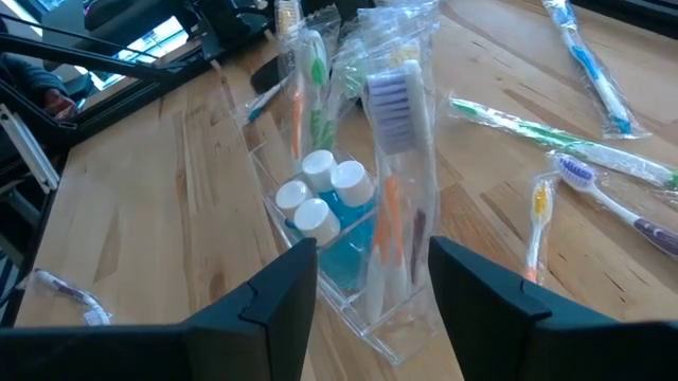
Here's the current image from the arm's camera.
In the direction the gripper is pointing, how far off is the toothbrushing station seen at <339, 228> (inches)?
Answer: 3.6
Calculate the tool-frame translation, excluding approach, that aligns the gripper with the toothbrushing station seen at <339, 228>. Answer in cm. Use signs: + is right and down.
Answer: -1.4, 3.9
